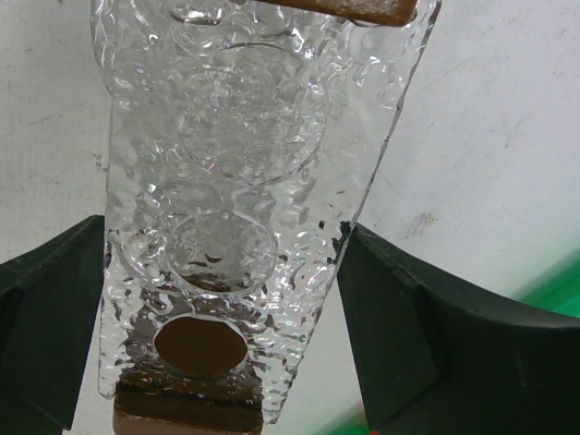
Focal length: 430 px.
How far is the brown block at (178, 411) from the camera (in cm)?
16.0
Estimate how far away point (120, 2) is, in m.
0.100
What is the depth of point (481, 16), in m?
0.185
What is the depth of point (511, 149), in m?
0.223
